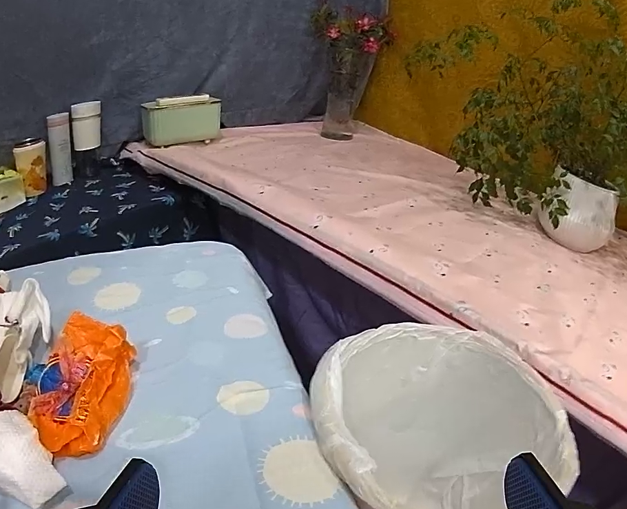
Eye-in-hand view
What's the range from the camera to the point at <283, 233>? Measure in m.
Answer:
Roughly 0.654 metres from the viewpoint.
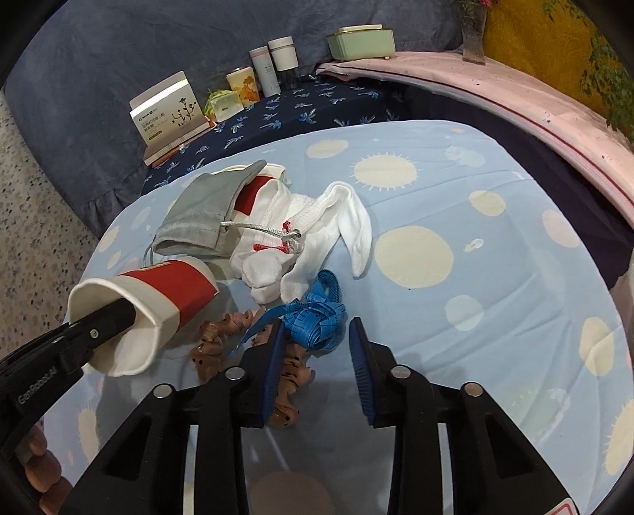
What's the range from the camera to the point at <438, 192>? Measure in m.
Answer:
Roughly 0.186 metres from the viewpoint.
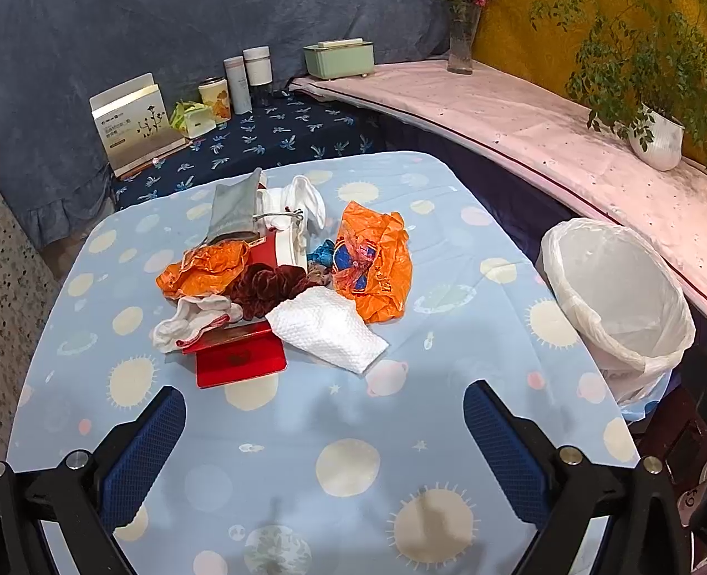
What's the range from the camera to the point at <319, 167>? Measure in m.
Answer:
Roughly 0.568 metres from the viewpoint.
